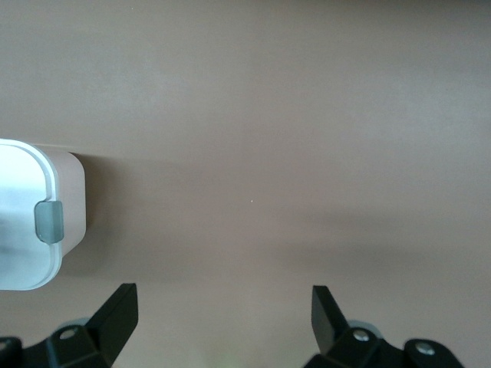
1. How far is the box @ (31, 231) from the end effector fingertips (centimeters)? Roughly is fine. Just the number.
42
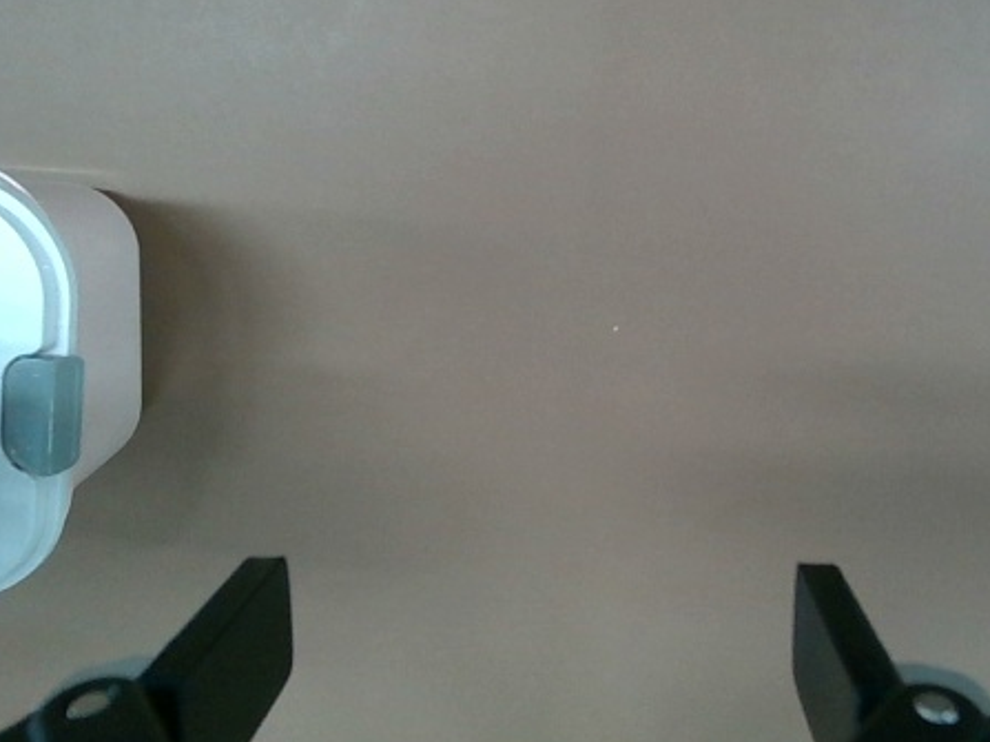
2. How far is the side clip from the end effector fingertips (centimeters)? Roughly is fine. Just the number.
40
